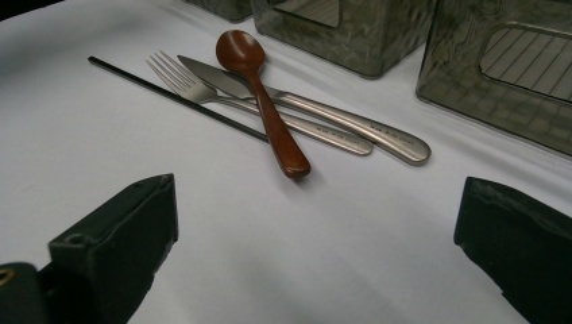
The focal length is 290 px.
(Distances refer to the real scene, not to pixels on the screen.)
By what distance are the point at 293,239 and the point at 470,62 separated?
0.466ft

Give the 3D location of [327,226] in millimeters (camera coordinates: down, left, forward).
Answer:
(33, -21, 149)

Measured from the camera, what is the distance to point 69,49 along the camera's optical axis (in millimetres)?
335

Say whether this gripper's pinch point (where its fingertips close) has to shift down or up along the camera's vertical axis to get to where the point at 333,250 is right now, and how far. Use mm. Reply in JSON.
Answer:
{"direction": "down", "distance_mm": 36}

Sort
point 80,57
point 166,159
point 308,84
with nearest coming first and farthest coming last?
1. point 166,159
2. point 308,84
3. point 80,57

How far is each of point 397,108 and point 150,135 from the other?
177 millimetres

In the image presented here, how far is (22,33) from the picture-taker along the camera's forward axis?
1.245 feet

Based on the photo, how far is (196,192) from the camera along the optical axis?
0.175 m

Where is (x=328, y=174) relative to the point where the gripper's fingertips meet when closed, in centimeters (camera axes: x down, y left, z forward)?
(0.1, -1.6, 5.8)

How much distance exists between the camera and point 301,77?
0.237m

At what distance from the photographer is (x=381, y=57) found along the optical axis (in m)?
0.212

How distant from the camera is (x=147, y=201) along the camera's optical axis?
0.070 metres

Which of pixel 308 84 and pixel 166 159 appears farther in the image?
pixel 308 84

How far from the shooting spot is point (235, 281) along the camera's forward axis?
0.451 feet

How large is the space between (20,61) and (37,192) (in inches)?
9.08

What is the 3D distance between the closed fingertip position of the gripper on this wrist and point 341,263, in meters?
0.050

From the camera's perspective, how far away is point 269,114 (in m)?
0.196

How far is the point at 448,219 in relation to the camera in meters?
0.142

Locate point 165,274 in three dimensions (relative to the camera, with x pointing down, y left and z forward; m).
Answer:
(0.056, 0.059, 0.144)

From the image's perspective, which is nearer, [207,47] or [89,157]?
[89,157]

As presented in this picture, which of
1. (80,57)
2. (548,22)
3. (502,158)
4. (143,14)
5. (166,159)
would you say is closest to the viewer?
(548,22)

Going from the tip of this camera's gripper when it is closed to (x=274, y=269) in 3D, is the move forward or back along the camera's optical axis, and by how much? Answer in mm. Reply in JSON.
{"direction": "forward", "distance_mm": 26}

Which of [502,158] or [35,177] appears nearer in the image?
[502,158]

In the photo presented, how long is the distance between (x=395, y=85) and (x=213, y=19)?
0.231 metres

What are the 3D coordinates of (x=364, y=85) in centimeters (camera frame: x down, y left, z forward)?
(-5.7, -5.9, 21.9)

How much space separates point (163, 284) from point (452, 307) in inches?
5.06

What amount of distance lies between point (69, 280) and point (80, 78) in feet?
0.991
